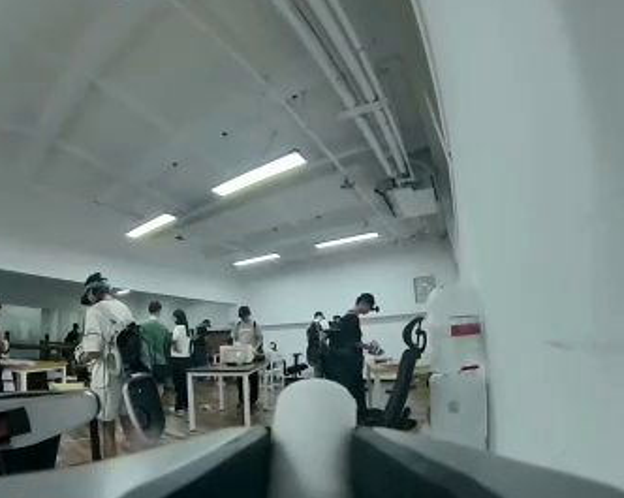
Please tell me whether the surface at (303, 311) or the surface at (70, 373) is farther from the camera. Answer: the surface at (303, 311)
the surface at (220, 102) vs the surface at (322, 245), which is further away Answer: the surface at (322, 245)
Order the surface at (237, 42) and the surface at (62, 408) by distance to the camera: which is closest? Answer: the surface at (62, 408)
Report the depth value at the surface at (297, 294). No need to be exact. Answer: 5.5 meters
